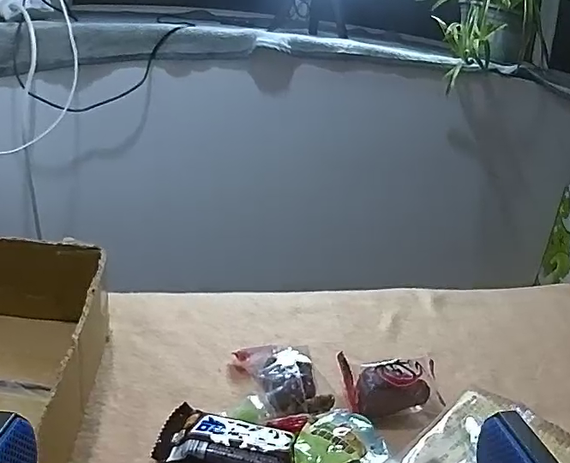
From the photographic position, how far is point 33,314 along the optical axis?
349 millimetres

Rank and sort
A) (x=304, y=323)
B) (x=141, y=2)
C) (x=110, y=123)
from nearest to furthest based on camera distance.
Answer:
(x=304, y=323) → (x=110, y=123) → (x=141, y=2)

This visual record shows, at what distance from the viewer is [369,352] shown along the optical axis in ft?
1.246

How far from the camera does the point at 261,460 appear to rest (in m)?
0.252

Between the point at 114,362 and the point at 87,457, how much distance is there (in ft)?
0.280

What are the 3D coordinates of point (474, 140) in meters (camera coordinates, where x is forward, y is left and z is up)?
(0.866, -0.328, 0.160)

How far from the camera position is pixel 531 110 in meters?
0.866

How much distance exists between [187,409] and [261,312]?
138 millimetres

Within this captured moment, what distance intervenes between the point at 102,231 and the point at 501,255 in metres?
0.740

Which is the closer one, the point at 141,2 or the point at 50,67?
the point at 50,67

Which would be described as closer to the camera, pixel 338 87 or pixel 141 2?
pixel 338 87

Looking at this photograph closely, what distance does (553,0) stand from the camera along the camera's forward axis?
5.120 ft

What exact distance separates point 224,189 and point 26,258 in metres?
0.484

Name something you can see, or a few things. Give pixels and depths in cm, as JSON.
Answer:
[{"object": "dark chocolate bar", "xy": [237, 436], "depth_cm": 26.3}, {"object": "green jelly cup", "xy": [337, 448], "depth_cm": 26.7}]

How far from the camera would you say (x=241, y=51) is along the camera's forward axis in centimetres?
72.7

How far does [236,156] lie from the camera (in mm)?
789

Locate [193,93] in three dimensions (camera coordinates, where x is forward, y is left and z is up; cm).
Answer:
(74.0, 13.1, 20.0)

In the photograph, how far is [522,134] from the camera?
0.882 m
